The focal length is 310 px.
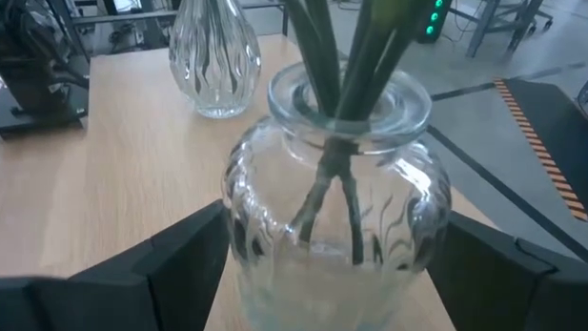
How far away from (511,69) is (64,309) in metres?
3.20

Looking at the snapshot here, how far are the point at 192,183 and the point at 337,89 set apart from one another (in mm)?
113

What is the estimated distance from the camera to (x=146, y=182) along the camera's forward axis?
0.529 ft

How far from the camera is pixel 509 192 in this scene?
152.8cm

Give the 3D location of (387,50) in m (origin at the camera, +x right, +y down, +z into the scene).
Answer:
(0.019, -0.023, 0.061)

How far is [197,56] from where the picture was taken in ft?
0.64

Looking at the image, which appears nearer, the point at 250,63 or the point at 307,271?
the point at 307,271

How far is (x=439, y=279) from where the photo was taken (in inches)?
3.61

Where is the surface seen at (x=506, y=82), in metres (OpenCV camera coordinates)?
(1.645, -0.642, 2.362)

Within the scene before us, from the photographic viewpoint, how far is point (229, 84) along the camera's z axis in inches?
8.12

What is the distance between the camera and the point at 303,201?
0.262 ft

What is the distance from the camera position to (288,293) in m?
0.09

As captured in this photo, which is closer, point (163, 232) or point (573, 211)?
point (163, 232)

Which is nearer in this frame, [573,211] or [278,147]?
[278,147]

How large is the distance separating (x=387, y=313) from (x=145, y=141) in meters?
0.16

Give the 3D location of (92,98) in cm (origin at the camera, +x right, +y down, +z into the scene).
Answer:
(-14.3, -4.8, 22.0)

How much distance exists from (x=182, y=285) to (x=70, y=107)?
47.3 cm

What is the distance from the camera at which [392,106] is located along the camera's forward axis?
0.08m

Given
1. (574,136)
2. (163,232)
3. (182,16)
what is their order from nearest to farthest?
1. (163,232)
2. (182,16)
3. (574,136)

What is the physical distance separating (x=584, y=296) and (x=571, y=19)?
4.93 m

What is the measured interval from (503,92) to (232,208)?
2724mm

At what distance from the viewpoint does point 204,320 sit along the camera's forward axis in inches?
3.33

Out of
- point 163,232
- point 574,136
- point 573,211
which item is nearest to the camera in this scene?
point 163,232
